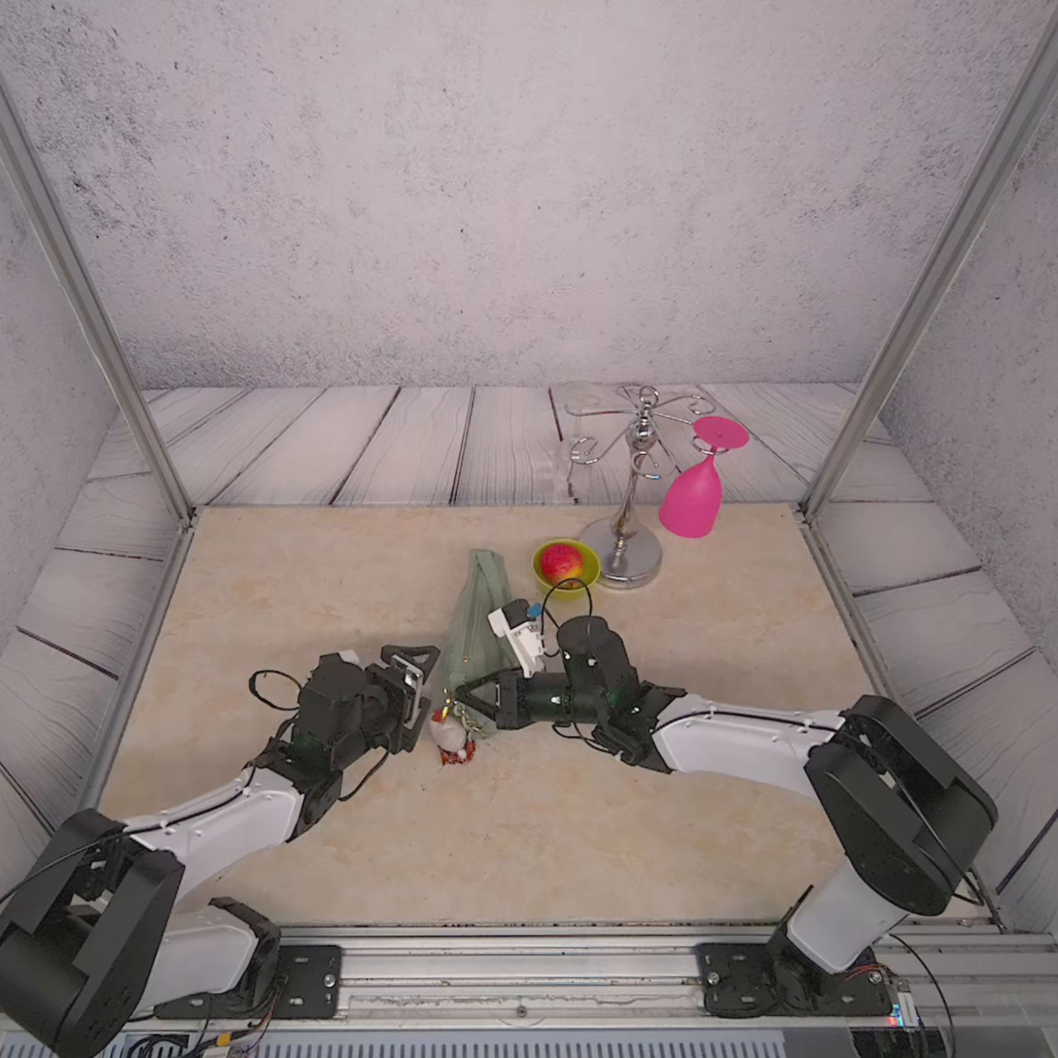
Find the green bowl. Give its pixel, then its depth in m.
(566, 569), 1.066 m
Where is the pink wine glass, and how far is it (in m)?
(689, 506), 0.992 m
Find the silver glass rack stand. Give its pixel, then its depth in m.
(625, 553), 1.148 m
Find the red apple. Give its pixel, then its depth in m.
(563, 566), 1.067 m
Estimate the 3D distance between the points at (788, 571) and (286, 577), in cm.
86.1
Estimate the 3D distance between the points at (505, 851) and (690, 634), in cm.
45.0
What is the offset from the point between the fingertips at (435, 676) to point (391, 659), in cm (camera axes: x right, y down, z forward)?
-4.9, -3.4, -8.0
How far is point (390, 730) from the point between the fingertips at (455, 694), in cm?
10.1
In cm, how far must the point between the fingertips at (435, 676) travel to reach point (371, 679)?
10.8
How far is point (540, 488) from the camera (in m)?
1.24
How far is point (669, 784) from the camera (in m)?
0.90
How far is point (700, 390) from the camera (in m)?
1.08
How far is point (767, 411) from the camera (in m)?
1.12
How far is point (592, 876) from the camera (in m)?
0.83
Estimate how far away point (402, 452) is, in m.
1.18
